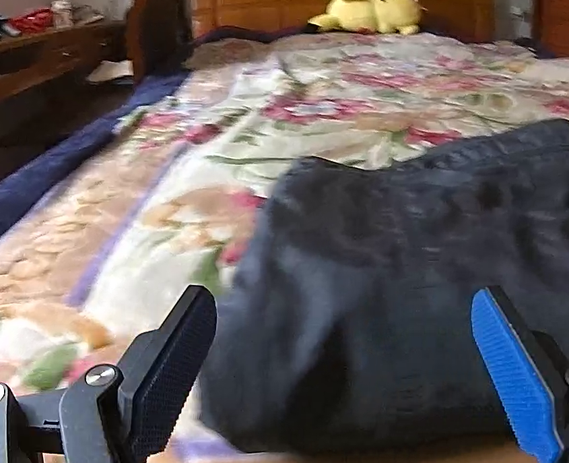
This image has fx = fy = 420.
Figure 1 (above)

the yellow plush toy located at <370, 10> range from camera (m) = 1.50
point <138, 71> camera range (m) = 1.15
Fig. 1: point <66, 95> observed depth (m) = 1.42
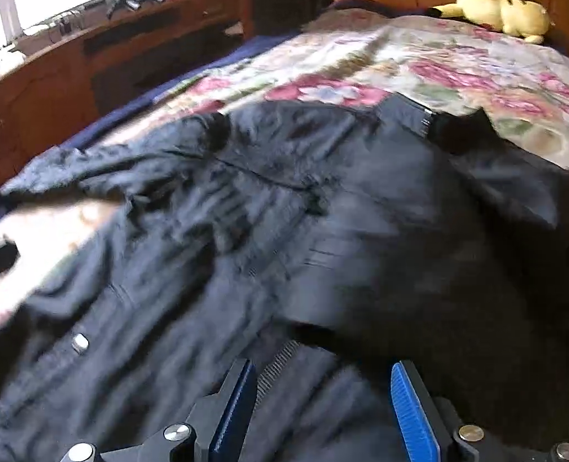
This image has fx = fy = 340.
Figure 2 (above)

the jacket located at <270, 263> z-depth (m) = 0.29
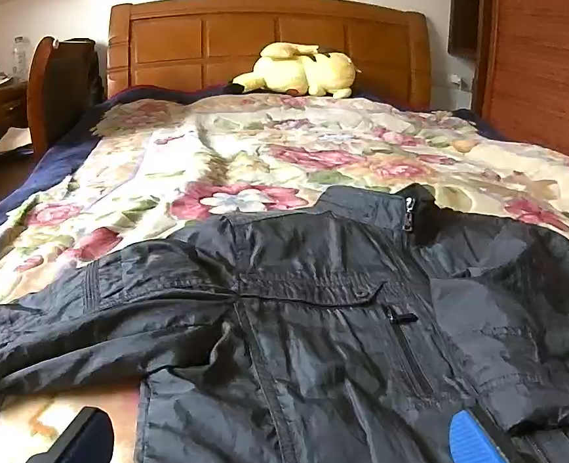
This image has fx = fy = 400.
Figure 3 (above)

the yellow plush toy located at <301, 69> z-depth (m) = 1.47
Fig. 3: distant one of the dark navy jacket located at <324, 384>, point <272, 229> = point <272, 229>
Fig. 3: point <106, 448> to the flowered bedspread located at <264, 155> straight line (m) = 0.83
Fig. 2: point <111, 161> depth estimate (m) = 0.49
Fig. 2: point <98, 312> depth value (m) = 0.27
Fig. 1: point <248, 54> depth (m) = 1.39
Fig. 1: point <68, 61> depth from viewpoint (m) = 1.37
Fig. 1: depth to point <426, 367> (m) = 0.15
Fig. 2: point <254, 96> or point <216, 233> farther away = point <254, 96>
